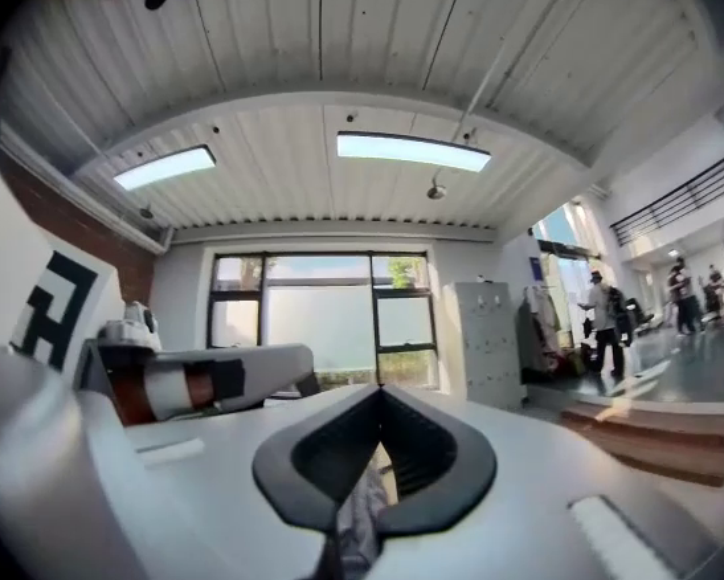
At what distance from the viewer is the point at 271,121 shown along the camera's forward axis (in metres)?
1.221

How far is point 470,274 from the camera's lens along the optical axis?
8.842 ft

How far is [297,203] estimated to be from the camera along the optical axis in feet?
7.557

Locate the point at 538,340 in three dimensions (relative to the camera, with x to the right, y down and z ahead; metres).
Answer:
(2.472, 0.743, 2.153)

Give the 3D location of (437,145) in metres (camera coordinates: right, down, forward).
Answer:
(0.490, -0.990, 1.110)

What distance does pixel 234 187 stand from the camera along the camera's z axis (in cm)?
190.9

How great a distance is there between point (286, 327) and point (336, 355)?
0.809 meters

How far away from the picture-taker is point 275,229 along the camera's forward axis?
8.518 ft

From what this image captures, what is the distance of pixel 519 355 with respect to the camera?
2.347 m

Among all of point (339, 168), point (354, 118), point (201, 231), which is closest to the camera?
point (354, 118)

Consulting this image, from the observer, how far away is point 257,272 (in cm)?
289.9

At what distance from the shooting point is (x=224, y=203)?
214.3 cm

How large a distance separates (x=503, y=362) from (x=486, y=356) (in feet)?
0.904

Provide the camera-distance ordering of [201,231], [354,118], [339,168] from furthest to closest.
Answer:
1. [201,231]
2. [339,168]
3. [354,118]

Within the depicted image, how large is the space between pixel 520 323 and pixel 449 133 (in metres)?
2.728

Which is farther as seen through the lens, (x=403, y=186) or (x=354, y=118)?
(x=403, y=186)

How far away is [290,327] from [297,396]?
95.5 cm

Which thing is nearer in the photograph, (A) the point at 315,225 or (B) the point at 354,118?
(B) the point at 354,118

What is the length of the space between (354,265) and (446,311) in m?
1.488

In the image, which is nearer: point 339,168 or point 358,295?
point 339,168

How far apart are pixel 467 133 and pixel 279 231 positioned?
2444mm

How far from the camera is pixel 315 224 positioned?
2.641 meters

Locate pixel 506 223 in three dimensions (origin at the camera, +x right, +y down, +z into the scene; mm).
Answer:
(2187, -1035, 2496)
